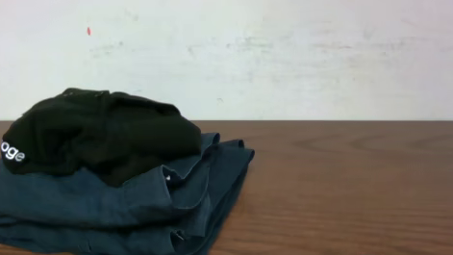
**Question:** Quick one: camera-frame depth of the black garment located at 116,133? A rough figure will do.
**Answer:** In this image, the depth of the black garment located at 116,133 is roughly 32 cm.

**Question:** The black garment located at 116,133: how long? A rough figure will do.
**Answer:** In real life, the black garment located at 116,133 is about 20 cm long.

